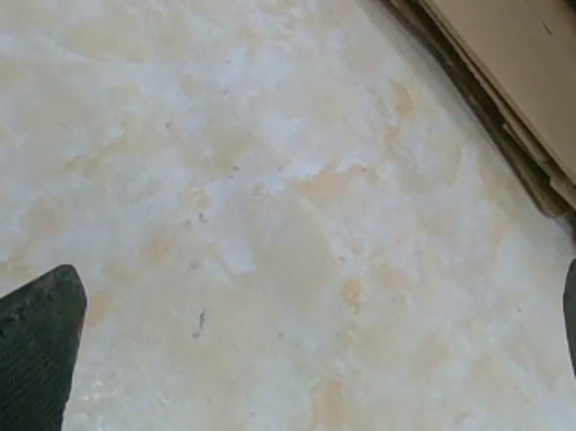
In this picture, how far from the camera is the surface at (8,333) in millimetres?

around 112 mm

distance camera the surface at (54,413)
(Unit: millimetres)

around 132 mm

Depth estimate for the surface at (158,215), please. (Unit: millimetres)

around 301 mm

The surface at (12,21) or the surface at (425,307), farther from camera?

the surface at (425,307)

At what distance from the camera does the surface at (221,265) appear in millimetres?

around 308 mm

